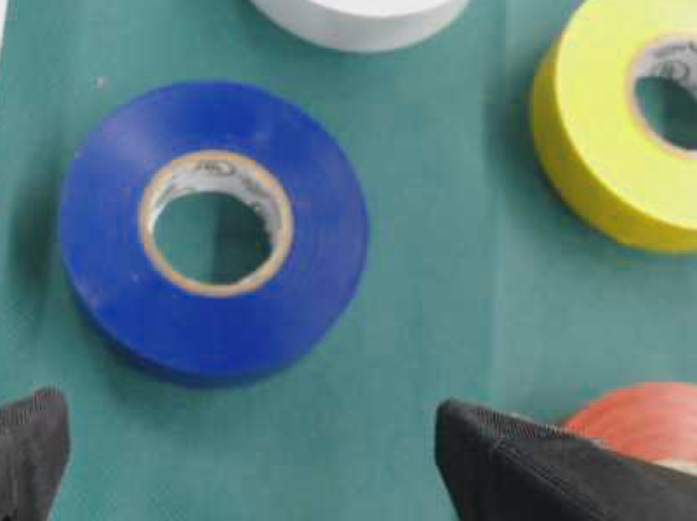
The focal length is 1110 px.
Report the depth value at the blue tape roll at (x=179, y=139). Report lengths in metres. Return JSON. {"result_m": 0.269}
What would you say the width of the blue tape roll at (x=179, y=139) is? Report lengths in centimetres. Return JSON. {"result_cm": 7.4}
